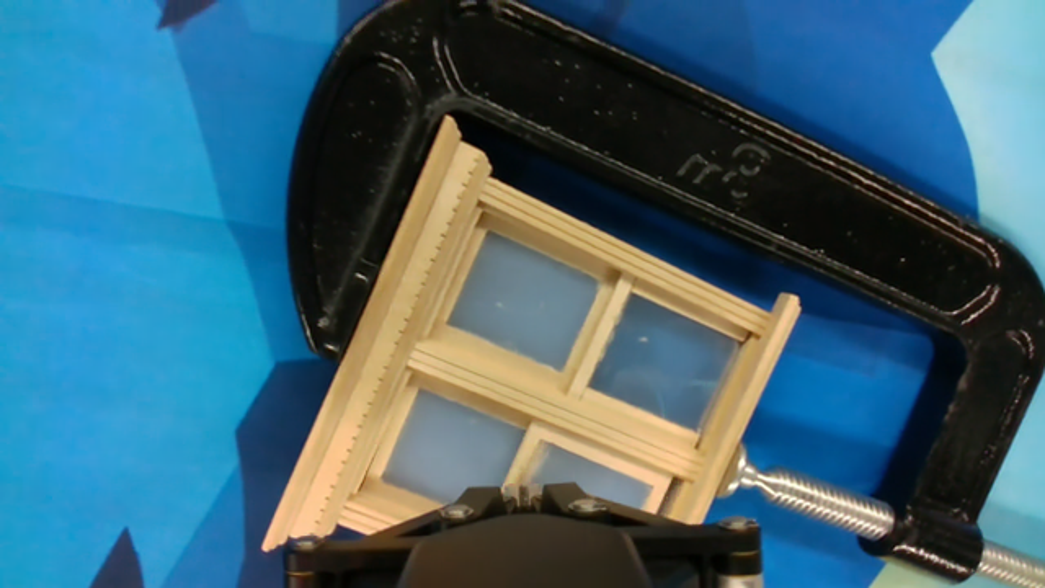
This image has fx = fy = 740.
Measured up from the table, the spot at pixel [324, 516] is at 1.8 cm.
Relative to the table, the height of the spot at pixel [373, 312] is 2.2 cm.
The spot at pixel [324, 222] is 1.6 cm above the table.
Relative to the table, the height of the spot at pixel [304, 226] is 1.6 cm.
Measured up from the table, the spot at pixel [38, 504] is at 0.0 cm.
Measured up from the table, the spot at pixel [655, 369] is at 0.0 cm.
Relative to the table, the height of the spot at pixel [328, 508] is 1.8 cm.
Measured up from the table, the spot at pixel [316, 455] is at 1.9 cm.
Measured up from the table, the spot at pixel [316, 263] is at 1.8 cm.
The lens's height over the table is 27.6 cm.
